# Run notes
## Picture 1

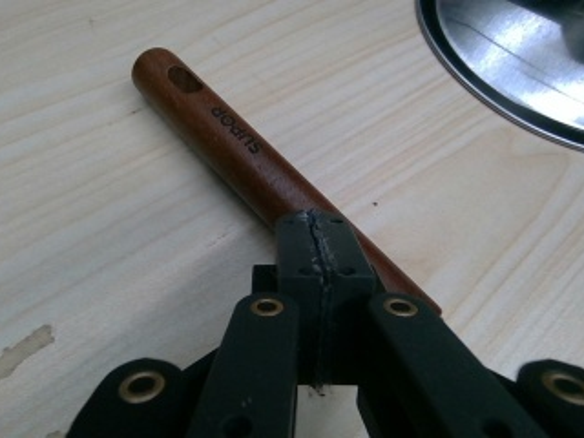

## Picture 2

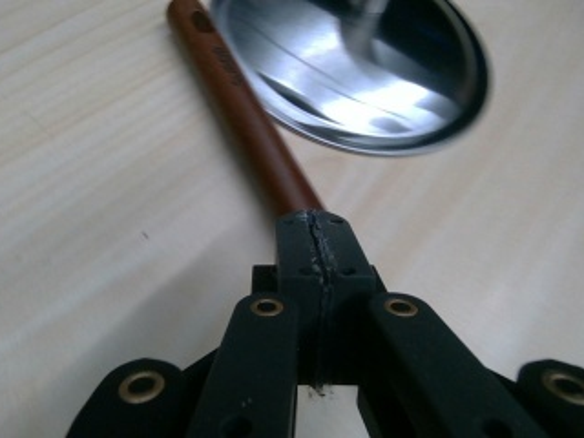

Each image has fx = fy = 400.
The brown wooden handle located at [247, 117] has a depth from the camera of 153 millimeters.
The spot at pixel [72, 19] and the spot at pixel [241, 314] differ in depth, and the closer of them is the spot at pixel [241, 314].
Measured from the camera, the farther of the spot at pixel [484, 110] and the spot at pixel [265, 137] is the spot at pixel [484, 110].
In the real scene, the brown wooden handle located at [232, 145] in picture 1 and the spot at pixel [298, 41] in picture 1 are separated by 75 millimeters, point to point.
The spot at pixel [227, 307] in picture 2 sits 131 millimeters from the camera.
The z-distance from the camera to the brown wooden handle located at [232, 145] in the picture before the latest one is 121 millimeters.
